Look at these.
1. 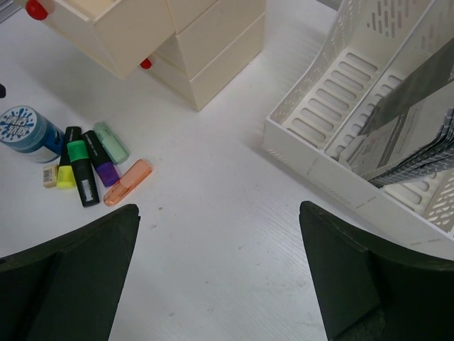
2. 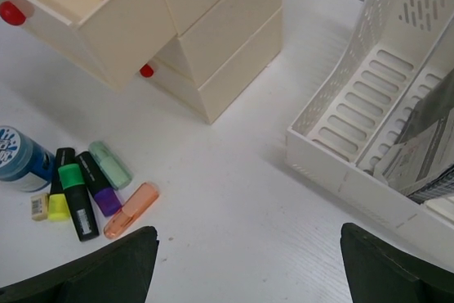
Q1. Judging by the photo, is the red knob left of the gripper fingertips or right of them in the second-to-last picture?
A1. left

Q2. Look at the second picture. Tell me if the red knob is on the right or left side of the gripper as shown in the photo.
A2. left

